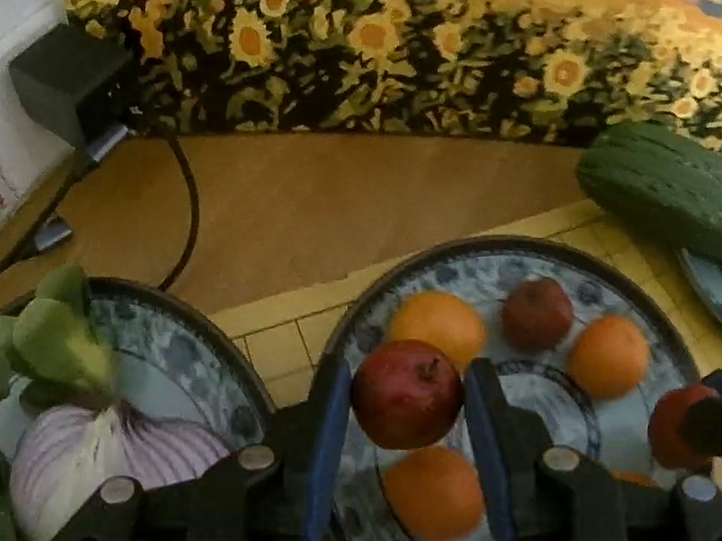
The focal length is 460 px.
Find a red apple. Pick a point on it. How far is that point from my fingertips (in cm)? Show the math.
Where the fingertips would meet: at (400, 370), depth ≈ 13.1 cm
Red apple: at (406, 391), depth ≈ 11.3 cm
Ahead = object depth − fingertip depth = 11.3 − 13.1 = -1.8 cm
Right of the fingertips ≈ 0.2 cm
Down from the fingertips ≈ 0.1 cm
Distance = √(ahead² + right² + down²) = √((-1.8)² + 0.2² + 0.1²) = 1.8 cm
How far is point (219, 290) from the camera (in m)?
0.201
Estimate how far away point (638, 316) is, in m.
0.202
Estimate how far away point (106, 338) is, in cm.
16.5
